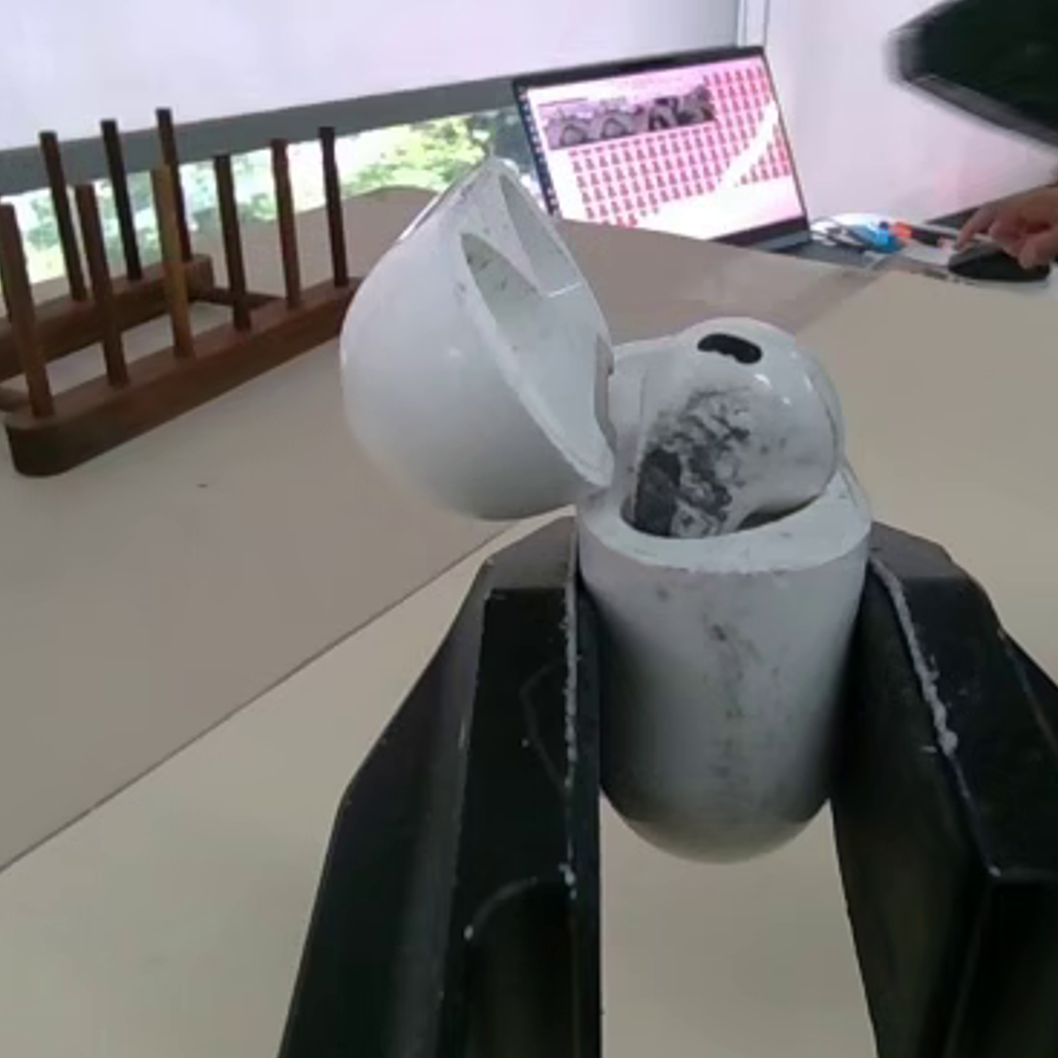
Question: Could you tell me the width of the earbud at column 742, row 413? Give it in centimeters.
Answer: It's about 1.5 centimeters across.

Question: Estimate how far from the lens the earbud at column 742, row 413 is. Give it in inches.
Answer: 3.0 inches.

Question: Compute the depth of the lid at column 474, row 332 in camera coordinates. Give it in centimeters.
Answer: Around 6.6 centimeters.

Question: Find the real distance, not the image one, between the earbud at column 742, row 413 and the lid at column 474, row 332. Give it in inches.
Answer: The distance is about 0.8 inches.

